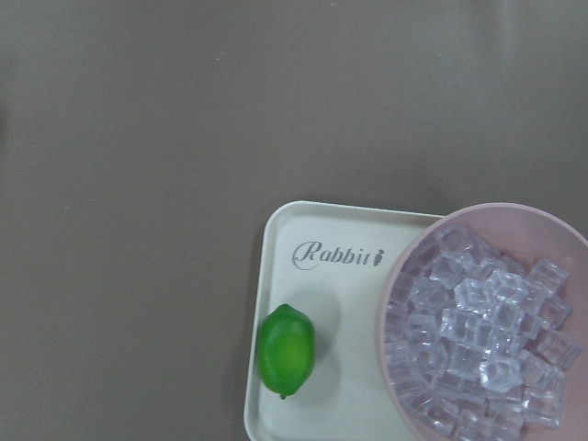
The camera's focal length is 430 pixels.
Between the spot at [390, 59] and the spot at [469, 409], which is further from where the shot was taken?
spot at [390, 59]

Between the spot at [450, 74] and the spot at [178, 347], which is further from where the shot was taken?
spot at [450, 74]

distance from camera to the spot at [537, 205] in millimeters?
443

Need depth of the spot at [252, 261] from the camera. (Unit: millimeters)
396

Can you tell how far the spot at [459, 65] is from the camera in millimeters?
454

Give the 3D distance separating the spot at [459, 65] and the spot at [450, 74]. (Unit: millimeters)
16

